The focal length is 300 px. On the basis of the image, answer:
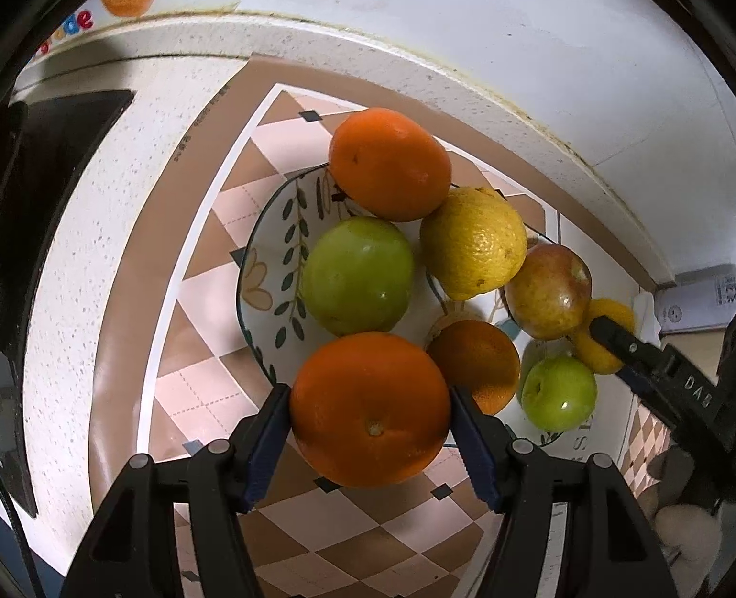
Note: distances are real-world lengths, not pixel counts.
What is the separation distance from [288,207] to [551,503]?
0.535ft

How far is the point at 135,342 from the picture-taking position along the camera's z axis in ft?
0.431

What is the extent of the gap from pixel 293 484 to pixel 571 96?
35.0cm

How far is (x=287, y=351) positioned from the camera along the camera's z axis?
14.1 centimetres

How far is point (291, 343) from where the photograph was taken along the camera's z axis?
0.144 meters

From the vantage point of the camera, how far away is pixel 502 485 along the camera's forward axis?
61 mm

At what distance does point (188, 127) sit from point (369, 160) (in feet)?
0.512

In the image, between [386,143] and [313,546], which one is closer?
[386,143]

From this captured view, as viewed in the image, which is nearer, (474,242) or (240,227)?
(474,242)

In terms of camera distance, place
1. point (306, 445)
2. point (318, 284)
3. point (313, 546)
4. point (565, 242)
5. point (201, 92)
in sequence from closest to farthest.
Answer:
point (306, 445) < point (318, 284) < point (313, 546) < point (201, 92) < point (565, 242)

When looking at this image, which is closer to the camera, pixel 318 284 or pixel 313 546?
pixel 318 284

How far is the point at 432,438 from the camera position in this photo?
3.74 inches

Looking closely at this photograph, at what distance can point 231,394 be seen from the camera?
0.475ft

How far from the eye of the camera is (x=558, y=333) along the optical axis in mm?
158

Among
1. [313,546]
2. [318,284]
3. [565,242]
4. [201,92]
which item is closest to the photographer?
[318,284]

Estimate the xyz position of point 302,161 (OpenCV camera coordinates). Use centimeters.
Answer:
(-4.3, -9.1, 17.6)

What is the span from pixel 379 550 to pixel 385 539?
0.012m

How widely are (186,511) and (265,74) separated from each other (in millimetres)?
325

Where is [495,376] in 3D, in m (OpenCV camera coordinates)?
(0.061, 0.036, 0.126)

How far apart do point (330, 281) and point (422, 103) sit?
0.199 meters

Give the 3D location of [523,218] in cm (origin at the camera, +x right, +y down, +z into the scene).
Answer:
(13.7, -7.1, 22.5)

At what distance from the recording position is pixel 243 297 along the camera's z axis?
0.419 ft

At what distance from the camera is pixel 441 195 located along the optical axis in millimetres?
127
